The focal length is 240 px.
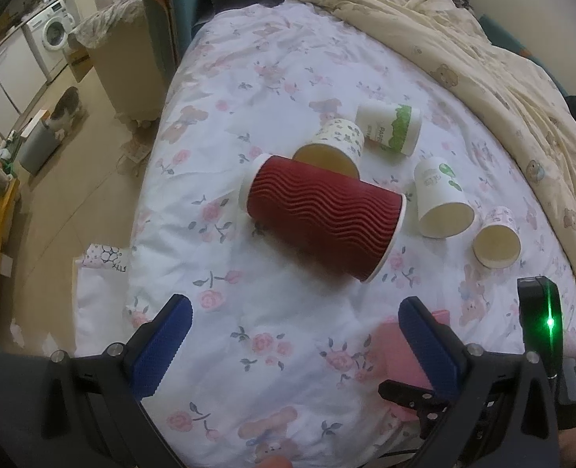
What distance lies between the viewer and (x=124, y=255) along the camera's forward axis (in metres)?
0.50

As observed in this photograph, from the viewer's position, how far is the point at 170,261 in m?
0.20

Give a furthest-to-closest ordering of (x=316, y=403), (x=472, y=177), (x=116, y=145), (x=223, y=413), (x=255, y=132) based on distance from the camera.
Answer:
(x=116, y=145) > (x=472, y=177) > (x=255, y=132) > (x=316, y=403) > (x=223, y=413)

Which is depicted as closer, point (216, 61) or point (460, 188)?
point (460, 188)

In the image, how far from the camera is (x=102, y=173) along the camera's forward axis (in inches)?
30.22

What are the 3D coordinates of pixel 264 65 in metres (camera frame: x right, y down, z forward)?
(-0.041, -0.281, 0.334)

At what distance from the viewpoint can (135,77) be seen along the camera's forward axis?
21.41 inches

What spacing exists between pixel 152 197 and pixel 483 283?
1.353 feet

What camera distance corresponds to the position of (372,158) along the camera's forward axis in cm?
29.3

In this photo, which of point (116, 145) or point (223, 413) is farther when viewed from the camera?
point (116, 145)

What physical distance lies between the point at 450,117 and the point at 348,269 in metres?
0.41

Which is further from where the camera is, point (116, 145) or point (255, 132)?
point (116, 145)

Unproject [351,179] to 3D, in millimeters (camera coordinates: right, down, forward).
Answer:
(53, -45, 193)

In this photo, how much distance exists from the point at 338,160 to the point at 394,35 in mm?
509

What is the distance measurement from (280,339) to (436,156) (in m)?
0.34

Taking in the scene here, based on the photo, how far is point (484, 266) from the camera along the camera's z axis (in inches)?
9.94

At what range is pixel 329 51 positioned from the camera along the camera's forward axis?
0.38 m

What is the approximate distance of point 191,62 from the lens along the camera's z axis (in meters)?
0.31

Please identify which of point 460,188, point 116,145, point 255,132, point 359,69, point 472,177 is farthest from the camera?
point 116,145

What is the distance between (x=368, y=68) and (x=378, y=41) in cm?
18.8

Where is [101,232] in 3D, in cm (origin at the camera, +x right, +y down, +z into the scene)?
(-68.3, 0.0, 69.6)

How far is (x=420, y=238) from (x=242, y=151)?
0.23 metres

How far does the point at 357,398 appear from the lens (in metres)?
0.18
